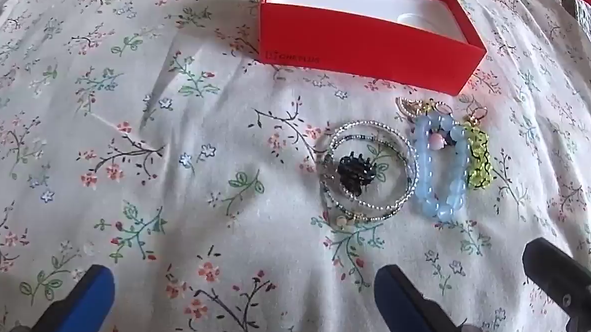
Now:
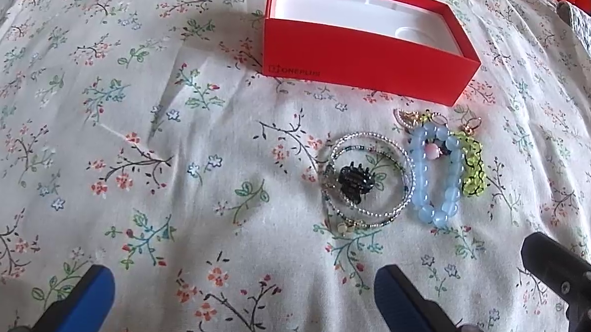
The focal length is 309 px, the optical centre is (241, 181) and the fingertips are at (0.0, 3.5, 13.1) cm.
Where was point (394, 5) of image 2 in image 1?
out of view
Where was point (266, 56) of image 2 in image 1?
[263, 41]
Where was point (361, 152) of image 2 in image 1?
[362, 142]
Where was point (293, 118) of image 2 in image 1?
[291, 106]
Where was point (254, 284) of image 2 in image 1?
[247, 280]
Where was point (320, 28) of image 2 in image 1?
[319, 12]
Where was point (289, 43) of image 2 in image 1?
[287, 29]
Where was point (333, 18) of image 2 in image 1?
[333, 3]
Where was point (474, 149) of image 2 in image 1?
[480, 140]
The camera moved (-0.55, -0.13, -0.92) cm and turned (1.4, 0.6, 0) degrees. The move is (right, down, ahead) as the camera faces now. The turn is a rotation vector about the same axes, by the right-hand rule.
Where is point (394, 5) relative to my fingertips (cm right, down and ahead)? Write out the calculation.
Match in image 1: out of view, so can't triangulate
Estimated depth ≈ 23.0 cm
Right of the camera ≈ 14.5 cm
Down from the camera ≈ -16.7 cm
From the fingertips = (right, down, depth) − fingertips = (14.5, -16.7, 23.0) − (0.0, 3.5, 13.1) = (14.5, -20.2, 9.9) cm
Between the fingers? no
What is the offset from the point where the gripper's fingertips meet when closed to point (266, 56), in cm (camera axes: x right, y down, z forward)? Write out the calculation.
Match in image 1: (263, 41)
Lens distortion: small
Without the rotation = (263, 41) rotated by (-1.4, -0.6, 0) degrees = (260, 50)
Shift in x = 260 − 266 = -6 px, too small to triangulate
Estimated depth ≈ 22.2 cm
Right of the camera ≈ 1.9 cm
Down from the camera ≈ -9.6 cm
From the fingertips = (right, down, depth) − fingertips = (1.9, -9.6, 22.2) − (0.0, 3.5, 13.1) = (1.9, -13.1, 9.1) cm
Between the fingers? no
